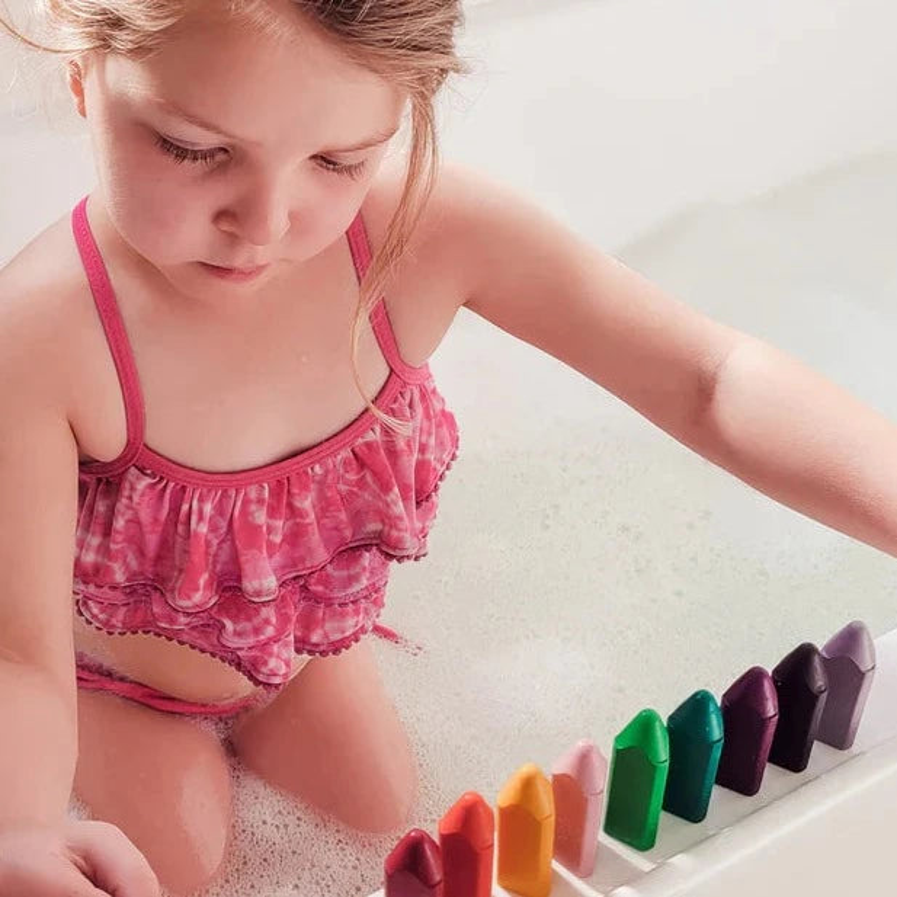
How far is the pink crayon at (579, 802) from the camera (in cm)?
92.1
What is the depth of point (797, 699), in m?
0.960
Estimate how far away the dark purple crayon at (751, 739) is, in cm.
94.9
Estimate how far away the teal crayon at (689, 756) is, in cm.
93.8
